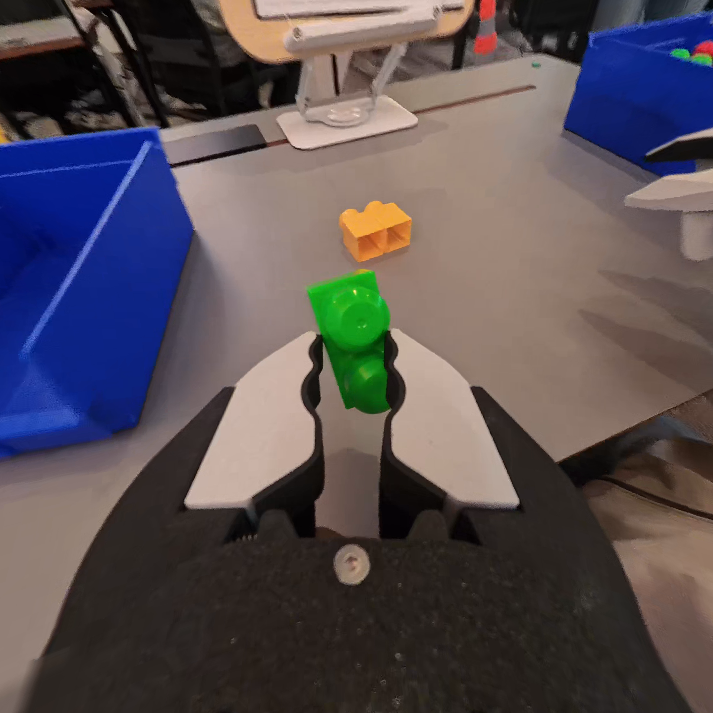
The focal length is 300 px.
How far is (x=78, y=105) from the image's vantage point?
1.959 meters

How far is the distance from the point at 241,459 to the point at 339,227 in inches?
13.49

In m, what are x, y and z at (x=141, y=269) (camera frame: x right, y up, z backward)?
(-0.178, 0.072, -0.248)

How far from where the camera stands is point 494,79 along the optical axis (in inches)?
24.39

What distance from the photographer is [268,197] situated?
1.347ft

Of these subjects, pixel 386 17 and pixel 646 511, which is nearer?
pixel 646 511

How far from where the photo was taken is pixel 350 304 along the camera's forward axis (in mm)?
116

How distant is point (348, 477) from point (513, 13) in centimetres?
333.3

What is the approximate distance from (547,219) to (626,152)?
197 mm

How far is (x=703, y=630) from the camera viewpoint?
0.145 metres

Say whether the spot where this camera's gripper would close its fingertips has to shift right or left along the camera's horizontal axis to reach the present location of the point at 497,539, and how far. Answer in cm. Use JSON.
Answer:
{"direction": "right", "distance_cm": 2.8}

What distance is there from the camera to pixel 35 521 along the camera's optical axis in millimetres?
197

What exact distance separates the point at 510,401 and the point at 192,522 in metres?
0.224

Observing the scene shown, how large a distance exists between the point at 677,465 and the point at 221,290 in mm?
436

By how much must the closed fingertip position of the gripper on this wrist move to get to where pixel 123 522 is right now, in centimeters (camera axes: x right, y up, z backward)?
(-4.5, -4.2, 8.5)

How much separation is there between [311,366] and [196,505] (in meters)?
0.053

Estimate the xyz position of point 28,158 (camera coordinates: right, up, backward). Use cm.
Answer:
(-33.2, 20.1, -30.3)

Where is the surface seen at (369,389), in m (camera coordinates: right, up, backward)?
(0.006, -0.014, -0.130)

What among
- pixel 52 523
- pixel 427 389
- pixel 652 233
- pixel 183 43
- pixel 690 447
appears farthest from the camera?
pixel 183 43

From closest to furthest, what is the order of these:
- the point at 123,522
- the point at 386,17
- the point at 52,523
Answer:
the point at 123,522 → the point at 52,523 → the point at 386,17

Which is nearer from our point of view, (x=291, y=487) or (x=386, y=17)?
(x=291, y=487)

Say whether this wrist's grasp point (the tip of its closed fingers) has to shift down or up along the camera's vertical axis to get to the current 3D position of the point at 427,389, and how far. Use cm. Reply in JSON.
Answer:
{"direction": "down", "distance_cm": 2.0}

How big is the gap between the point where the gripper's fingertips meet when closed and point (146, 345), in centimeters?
20.5

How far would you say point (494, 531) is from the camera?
5.7 cm

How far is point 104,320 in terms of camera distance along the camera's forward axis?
201 millimetres

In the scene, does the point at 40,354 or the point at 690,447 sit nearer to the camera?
the point at 40,354

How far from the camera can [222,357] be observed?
0.264m
